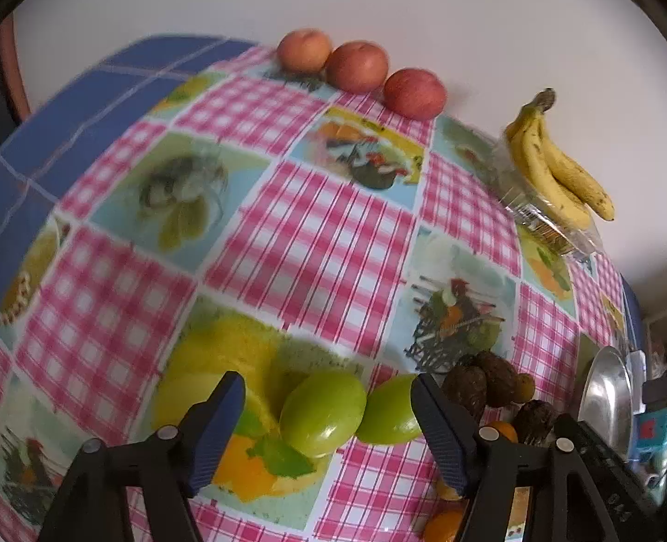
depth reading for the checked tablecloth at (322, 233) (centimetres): 20.6
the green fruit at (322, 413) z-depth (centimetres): 12.4
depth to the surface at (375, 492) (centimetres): 13.7
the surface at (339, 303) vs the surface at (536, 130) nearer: surface at (339, 303)
